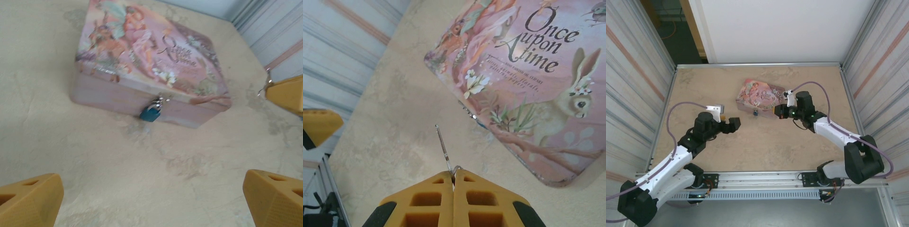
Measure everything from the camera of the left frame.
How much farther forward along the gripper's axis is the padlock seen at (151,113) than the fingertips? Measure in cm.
17.8 centimetres
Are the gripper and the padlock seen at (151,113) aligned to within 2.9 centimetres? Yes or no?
no
